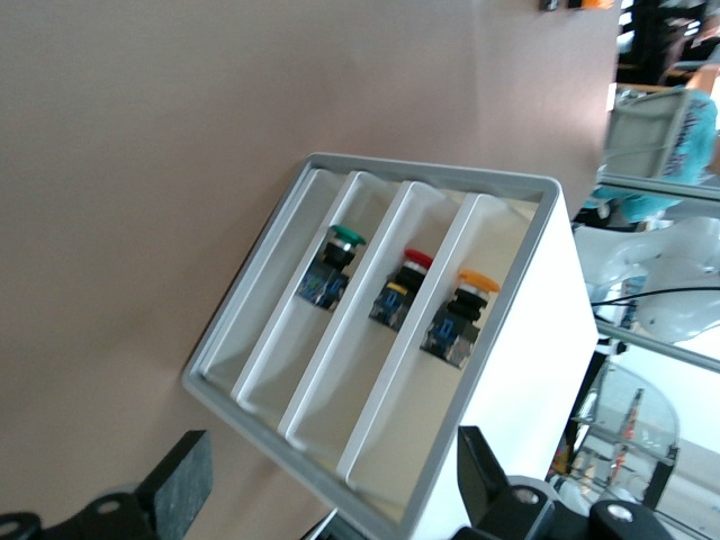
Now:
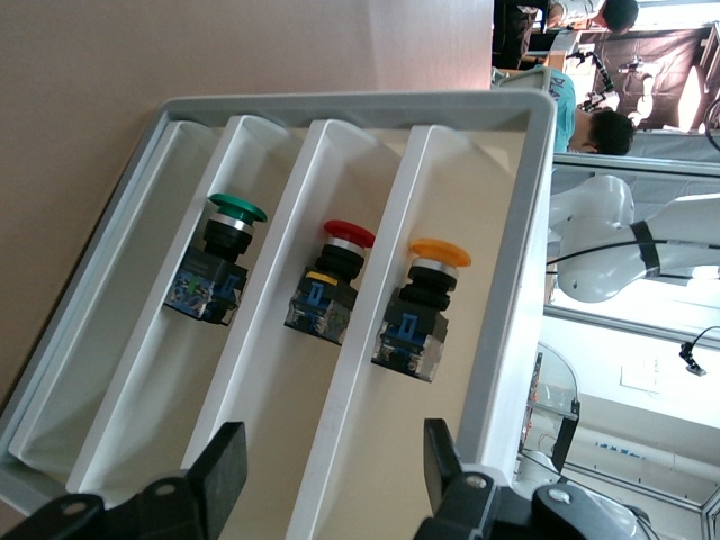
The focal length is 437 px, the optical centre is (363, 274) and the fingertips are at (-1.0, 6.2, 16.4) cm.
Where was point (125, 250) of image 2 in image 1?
[274, 254]
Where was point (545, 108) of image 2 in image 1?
[552, 192]
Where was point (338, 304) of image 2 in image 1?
[405, 307]
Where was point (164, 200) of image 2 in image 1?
[302, 223]
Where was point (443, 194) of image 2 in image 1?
[487, 239]
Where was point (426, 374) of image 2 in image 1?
[456, 362]
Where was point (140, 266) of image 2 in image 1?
[282, 265]
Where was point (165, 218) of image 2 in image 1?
[301, 235]
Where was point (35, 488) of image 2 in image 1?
[213, 392]
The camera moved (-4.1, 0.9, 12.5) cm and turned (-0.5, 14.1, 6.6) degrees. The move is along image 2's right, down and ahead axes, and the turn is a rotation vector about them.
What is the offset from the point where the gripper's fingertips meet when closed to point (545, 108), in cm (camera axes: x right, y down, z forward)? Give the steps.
In image 1: (552, 192)
Lens distortion: small
With the camera's turn undone = (552, 192) rotated by (0.5, -14.1, -6.6) degrees = (425, 180)
Disparity in x = 425 − 545 = -120 px
Pixels from centre = 425 − 363 = 62 px
Depth = (focal length × move right − pixels from centre × move ahead) ÷ disparity = (437 × (-4.1) − 62 × 12.5) ÷ (-120) = (-1791.7 − 775) ÷ (-120) = -2566.7 ÷ (-120) = 21.4 cm
Right of the camera = (x − centre x) × depth ÷ focal length = (545 − 363) × 21.4 ÷ 437 = 8.9 cm
Down from the camera = (y − centre y) × depth ÷ focal length = (108 − 274) × 21.4 ÷ 437 = -8.1 cm
From the fingertips = (right, down, depth) − fingertips = (8.9, -8.1, 21.4) − (-1.0, 6.2, 16.4) = (9.9, -14.3, 5.0) cm
If I closed now, would that point be between the fingertips? no
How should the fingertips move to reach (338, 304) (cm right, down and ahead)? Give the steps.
In image 1: (405, 307)
Lens distortion: small
With the camera's turn undone = (405, 307) rotated by (0.5, -14.1, -6.6) degrees = (300, 305)
Disparity in x = 300 − 338 = -38 px
Pixels from centre = 300 − 363 = -63 px
Depth = (focal length × move right − pixels from centre × move ahead) ÷ disparity = (437 × (-4.1) − (-63) × 12.5) ÷ (-38) = (-1791.7 − (-787.5)) ÷ (-38) = -1004.2 ÷ (-38) = 26.4 cm
Right of the camera = (x − centre x) × depth ÷ focal length = (338 − 363) × 26.4 ÷ 437 = -1.5 cm
Down from the camera = (y − centre y) × depth ÷ focal length = (304 − 274) × 26.4 ÷ 437 = 1.8 cm
From the fingertips = (right, down, depth) − fingertips = (-1.5, 1.8, 26.4) − (-1.0, 6.2, 16.4) = (-0.5, -4.4, 10.0) cm
If I closed now, would that point be between the fingertips? no
